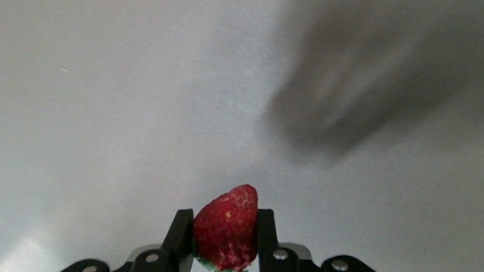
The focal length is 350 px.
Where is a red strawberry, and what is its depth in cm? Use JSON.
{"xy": [225, 225], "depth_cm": 13.9}
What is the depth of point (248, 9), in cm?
15.2
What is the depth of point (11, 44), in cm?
22.2
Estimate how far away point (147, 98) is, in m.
0.201
